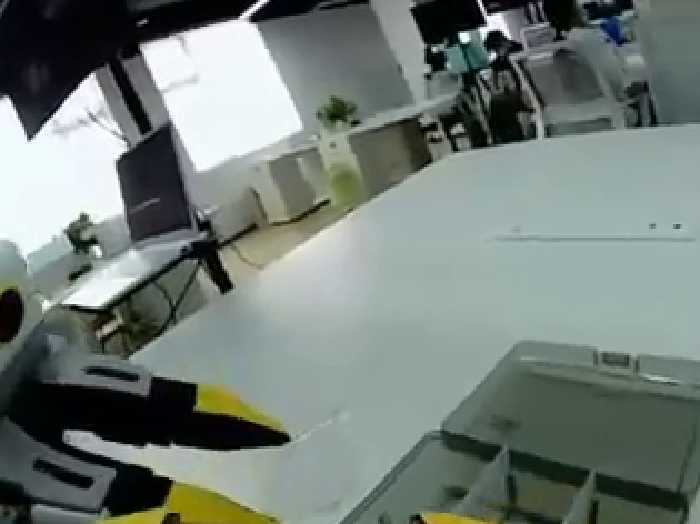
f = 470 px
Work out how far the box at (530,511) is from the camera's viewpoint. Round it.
The box at (530,511) sits about 23 cm away.
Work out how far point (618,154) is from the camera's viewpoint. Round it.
Point (618,154) sits about 81 cm away.
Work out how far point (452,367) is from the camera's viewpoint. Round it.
Point (452,367) sits about 40 cm away.
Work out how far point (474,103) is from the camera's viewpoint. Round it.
Point (474,103) sits about 421 cm away.
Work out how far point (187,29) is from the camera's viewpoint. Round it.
Point (187,29) sits about 480 cm away.
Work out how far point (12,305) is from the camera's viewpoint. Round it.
Point (12,305) sits about 14 cm away.
